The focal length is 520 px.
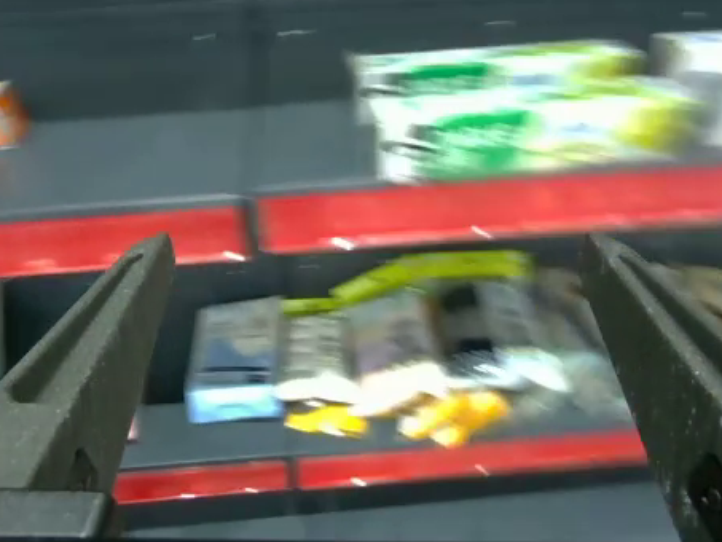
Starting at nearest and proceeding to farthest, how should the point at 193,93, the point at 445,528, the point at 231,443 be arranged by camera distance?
the point at 193,93
the point at 231,443
the point at 445,528

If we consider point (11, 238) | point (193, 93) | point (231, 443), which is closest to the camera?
point (11, 238)

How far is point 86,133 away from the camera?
459 mm

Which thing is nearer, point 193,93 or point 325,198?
point 325,198

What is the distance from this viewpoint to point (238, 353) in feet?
2.394

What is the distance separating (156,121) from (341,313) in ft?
1.377

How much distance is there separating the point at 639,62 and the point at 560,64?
8.9cm

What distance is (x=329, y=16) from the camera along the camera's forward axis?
0.588m

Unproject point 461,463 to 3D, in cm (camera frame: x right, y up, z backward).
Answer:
(12.7, -24.8, -68.9)

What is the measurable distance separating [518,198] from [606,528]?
2.763ft

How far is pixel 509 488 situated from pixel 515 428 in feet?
1.312

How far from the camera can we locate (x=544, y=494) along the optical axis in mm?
1015

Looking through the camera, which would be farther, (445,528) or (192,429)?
(445,528)

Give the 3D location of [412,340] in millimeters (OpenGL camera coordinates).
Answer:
(65, -93, -712)

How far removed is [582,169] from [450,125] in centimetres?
11.4

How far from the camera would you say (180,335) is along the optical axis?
80.2cm

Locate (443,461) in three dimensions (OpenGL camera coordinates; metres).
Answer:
(0.104, -0.245, -0.687)

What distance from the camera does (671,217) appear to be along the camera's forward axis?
429 mm

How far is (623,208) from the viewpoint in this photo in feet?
1.378

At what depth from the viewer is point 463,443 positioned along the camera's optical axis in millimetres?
684

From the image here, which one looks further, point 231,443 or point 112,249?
point 231,443

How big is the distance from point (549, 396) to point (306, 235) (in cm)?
42.6

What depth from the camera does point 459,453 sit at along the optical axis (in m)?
0.686
